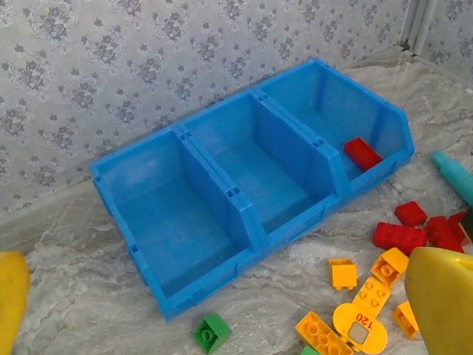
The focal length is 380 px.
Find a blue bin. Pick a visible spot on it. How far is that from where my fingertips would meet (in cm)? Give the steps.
Where the fingertips would meet: at (214, 271), depth ~ 9.3 cm
Blue bin: at (149, 215), depth ~ 62.9 cm
Ahead = object depth - fingertip depth = 62.9 - 9.3 = 53.6 cm
Right of the fingertips ~ -10.1 cm
Down from the fingertips ~ 10.9 cm
Distance = sqrt(ahead**2 + right**2 + down**2) = sqrt(53.6**2 + (-10.1)**2 + 10.9**2) = 55.6 cm
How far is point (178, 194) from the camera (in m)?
0.654
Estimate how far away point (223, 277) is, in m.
0.496
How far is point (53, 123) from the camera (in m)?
0.626
